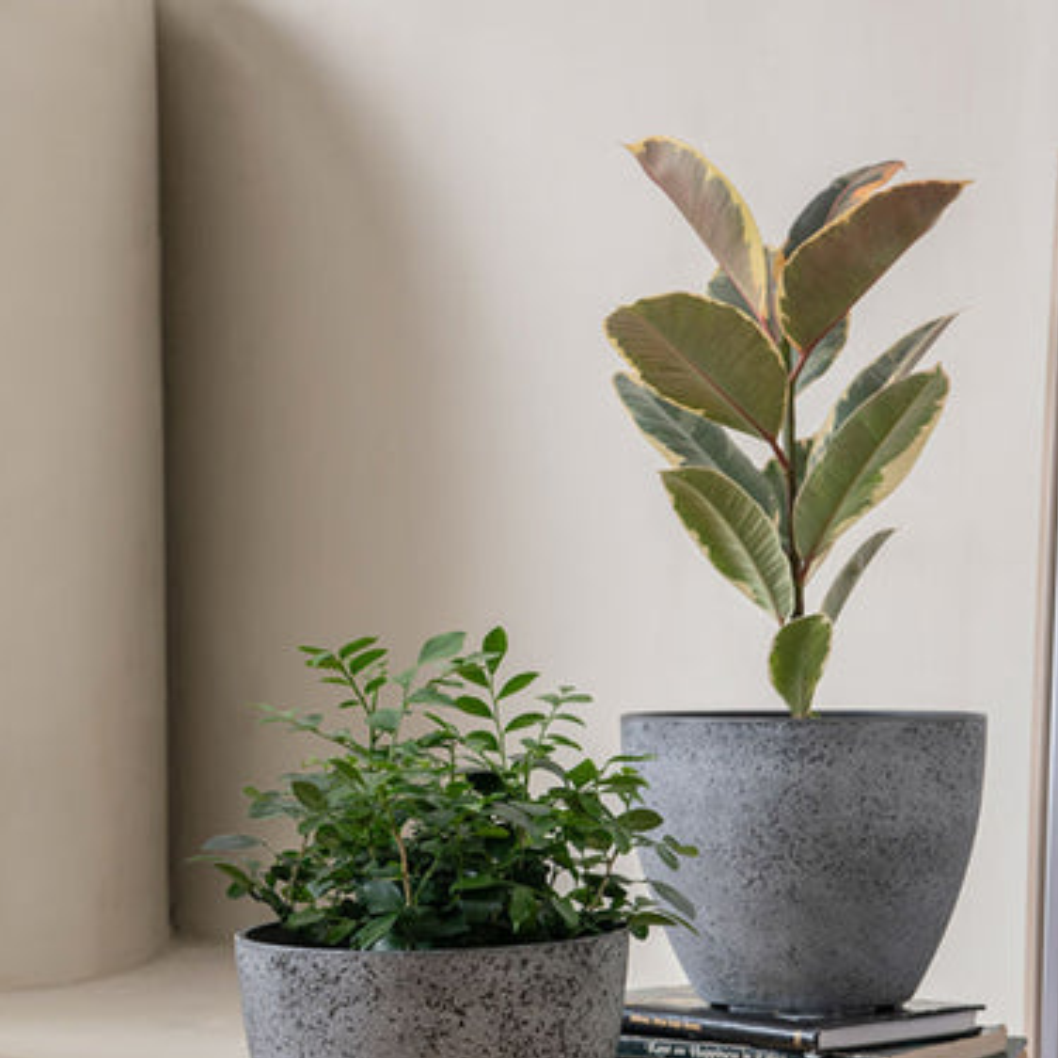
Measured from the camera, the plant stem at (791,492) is 173 cm away.
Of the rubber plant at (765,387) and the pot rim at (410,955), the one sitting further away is the rubber plant.
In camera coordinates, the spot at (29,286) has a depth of 229 cm.
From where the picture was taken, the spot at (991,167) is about 198 cm away.
